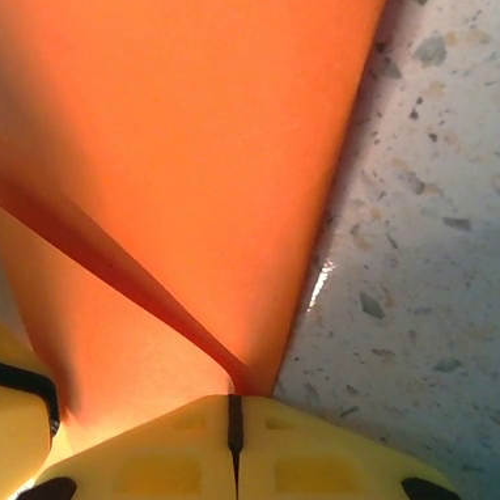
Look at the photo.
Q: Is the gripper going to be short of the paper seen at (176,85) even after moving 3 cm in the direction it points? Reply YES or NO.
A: NO
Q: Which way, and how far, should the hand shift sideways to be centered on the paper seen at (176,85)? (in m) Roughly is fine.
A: About 0.01 m left, I think.
